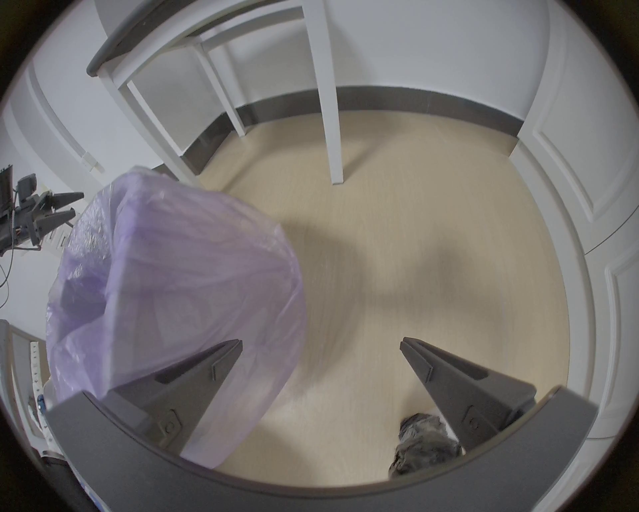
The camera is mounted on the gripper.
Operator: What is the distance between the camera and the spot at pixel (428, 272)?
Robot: 257 millimeters
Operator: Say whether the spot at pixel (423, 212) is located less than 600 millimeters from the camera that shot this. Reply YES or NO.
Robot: YES
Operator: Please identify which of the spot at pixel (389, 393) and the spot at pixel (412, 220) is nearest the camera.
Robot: the spot at pixel (389, 393)
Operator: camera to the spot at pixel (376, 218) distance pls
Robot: 313 millimeters
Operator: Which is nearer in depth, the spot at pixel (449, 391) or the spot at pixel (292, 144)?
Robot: the spot at pixel (449, 391)
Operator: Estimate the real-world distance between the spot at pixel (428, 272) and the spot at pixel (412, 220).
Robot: 103 millimeters
